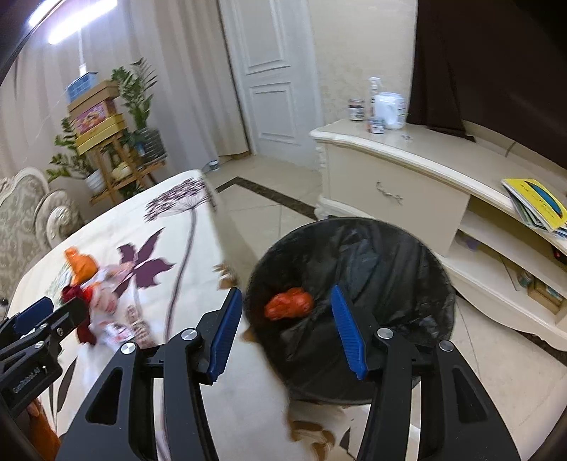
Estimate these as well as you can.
The point at (236, 152) sits 204.1 cm from the camera.
In the comparison between the point at (380, 71) and the point at (142, 361), the closer to the camera is the point at (142, 361).
The point at (392, 189) is at a depth of 71.4 cm.
